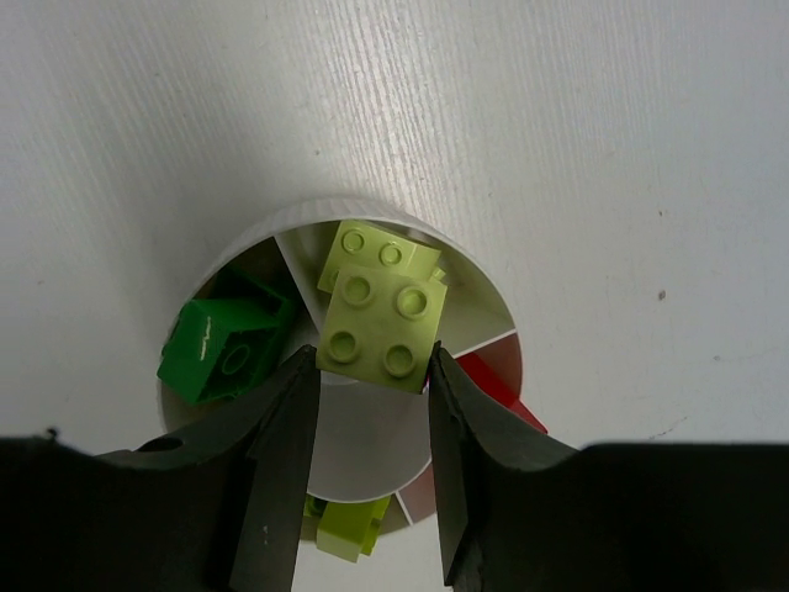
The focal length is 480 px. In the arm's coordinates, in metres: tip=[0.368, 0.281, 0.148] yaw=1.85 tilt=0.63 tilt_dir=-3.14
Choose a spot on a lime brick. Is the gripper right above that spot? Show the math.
Lime brick: pixel (384, 328)
Going straight down, the gripper lands at: (374, 356)
Gap right in the image ~ 0.002 m
Gap up in the image ~ 0.013 m
Image right, in the arm's axes = (cos(yaw), sin(yaw)) = (cos(1.85), sin(1.85)) = (-0.276, 0.961)
Image up, in the arm's axes = (-sin(yaw), cos(yaw)) = (-0.961, -0.276)
Move = gap right * image right + gap up * image up = 0.002 * (-0.276, 0.961) + 0.013 * (-0.961, -0.276) = (-0.013, -0.002) m
Target = tip + move = (0.368, 0.281) + (-0.013, -0.002) = (0.355, 0.279) m
Length of the move = sqrt((-0.013)**2 + (-0.002)**2) = 0.013 m
Lined up (within 0.02 m)? 0.013 < 0.02, so yes
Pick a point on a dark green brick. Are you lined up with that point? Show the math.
Dark green brick: pixel (221, 352)
Going straight down, the gripper lands at: (374, 356)
Gap right in the image ~ -0.049 m
Gap up in the image ~ -0.004 m
Image right, in the arm's axes = (cos(yaw), sin(yaw)) = (cos(1.85), sin(1.85)) = (-0.276, 0.961)
Image up, in the arm's axes = (-sin(yaw), cos(yaw)) = (-0.961, -0.276)
Move = gap right * image right + gap up * image up = -0.049 * (-0.276, 0.961) + (-0.004) * (-0.961, -0.276) = (0.017, -0.046) m
Target = tip + move = (0.368, 0.281) + (0.017, -0.046) = (0.385, 0.235) m
Length of the move = sqrt(0.017**2 + (-0.046)**2) = 0.049 m
Lined up (within 0.02 m)? 0.049 >= 0.02, so no
